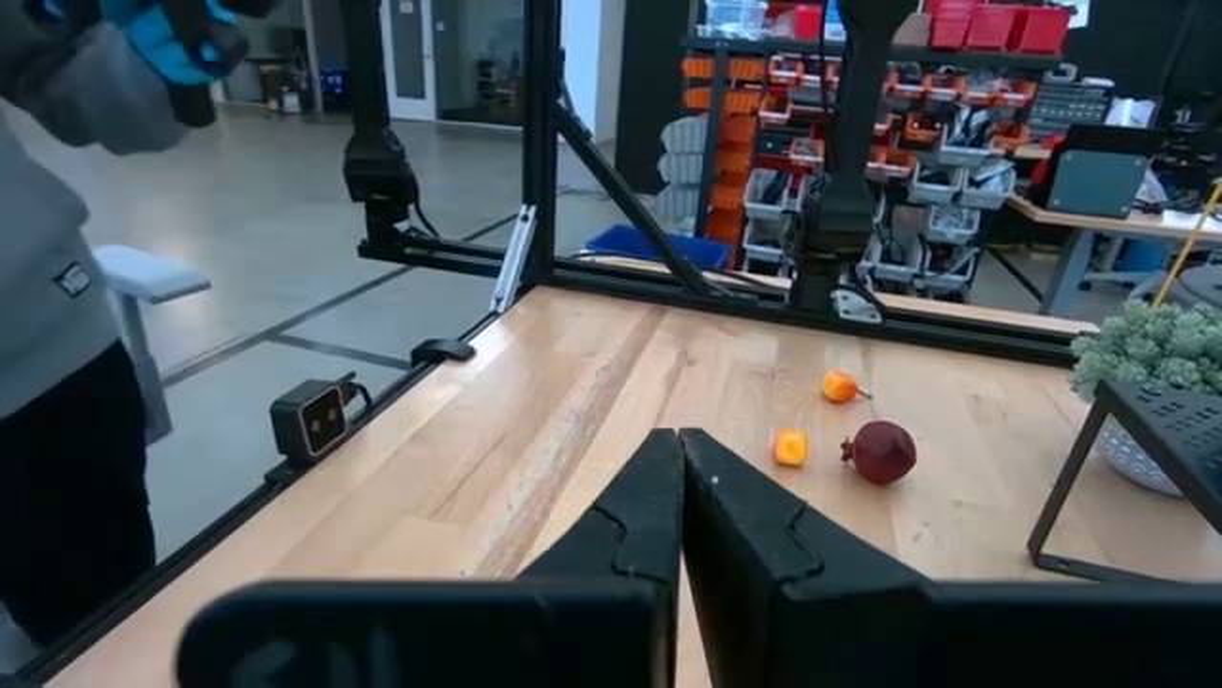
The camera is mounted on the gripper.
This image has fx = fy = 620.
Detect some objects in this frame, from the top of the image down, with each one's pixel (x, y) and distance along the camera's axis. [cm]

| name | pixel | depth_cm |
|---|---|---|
| gray plastic bin | [948, 155] | 209.8 |
| black metal stand | [375, 171] | 83.0 |
| gray plastic bin | [921, 193] | 216.8 |
| gray plastic bin | [984, 199] | 209.3 |
| gray plastic bin | [944, 222] | 218.3 |
| blue plastic bin | [1137, 255] | 353.6 |
| white stool | [134, 276] | 91.6 |
| green potted plant | [1177, 346] | 45.8 |
| small orange pepper | [837, 387] | 59.8 |
| small orange pepper | [789, 446] | 49.8 |
| dark red pomegranate | [883, 451] | 47.4 |

